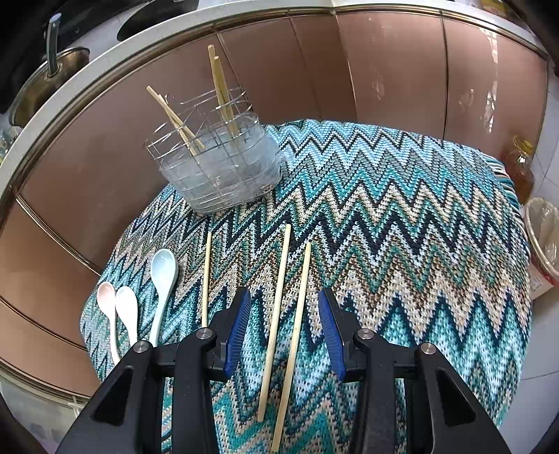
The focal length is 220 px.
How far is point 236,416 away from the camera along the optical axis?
0.426 ft

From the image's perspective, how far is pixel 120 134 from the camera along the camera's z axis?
0.960 feet

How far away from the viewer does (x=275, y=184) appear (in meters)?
0.269

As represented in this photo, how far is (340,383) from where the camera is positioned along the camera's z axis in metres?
0.129

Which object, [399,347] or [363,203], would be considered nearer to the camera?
[399,347]

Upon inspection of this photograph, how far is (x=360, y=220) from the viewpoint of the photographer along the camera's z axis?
0.686 feet

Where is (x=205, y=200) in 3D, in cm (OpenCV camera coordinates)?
(-10.2, -4.8, 26.6)

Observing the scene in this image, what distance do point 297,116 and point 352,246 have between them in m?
0.605

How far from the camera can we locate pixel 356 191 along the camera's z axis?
23.6cm

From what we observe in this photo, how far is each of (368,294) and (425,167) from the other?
0.190 metres

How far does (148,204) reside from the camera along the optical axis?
0.405m

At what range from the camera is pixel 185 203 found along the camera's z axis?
32.9cm

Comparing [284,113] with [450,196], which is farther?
[284,113]

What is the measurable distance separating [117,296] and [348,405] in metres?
0.305

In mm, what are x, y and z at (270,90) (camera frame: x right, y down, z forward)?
(-40, -422, 516)

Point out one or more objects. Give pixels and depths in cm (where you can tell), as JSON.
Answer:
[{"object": "lined waste bin", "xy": [543, 237]}, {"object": "oil bottle", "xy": [522, 167]}, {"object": "wire utensil basket", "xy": [216, 164]}, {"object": "zigzag cloth", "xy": [401, 227], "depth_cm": 18.9}]

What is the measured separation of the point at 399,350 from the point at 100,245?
0.521 meters
